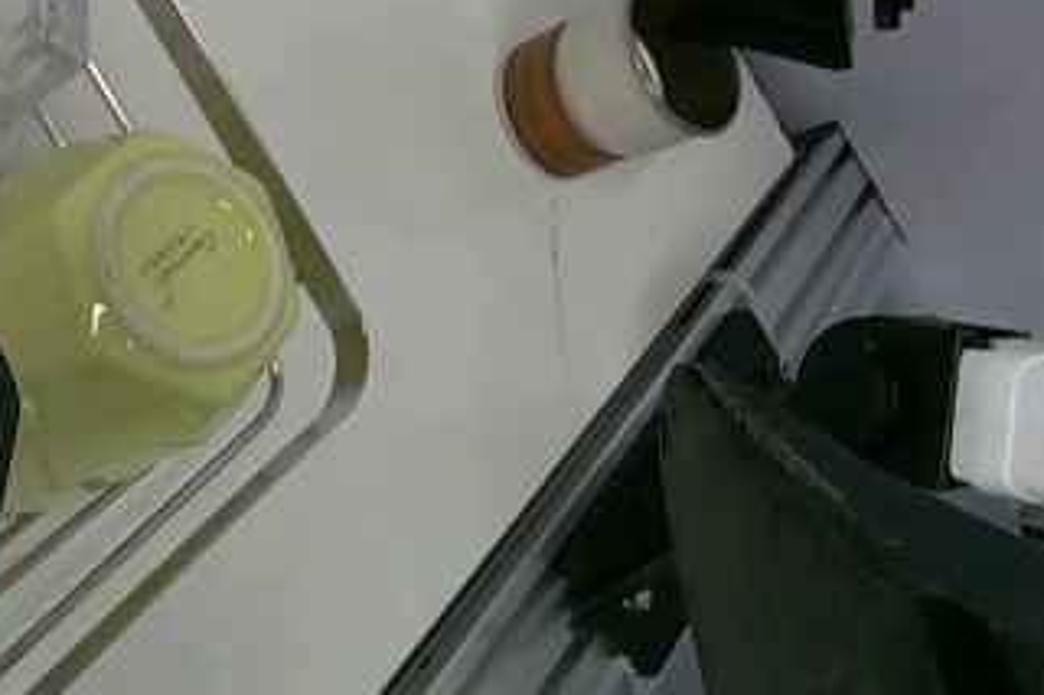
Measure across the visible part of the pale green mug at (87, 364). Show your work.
Real size ≈ 7.3 cm
Edge pixels: (1, 184), (138, 470)
Size in pixels = √((138 - 1)² + (470 - 184)²) = 317 px
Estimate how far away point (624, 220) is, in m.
0.624
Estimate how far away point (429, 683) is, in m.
0.472
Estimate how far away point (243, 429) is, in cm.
44.8
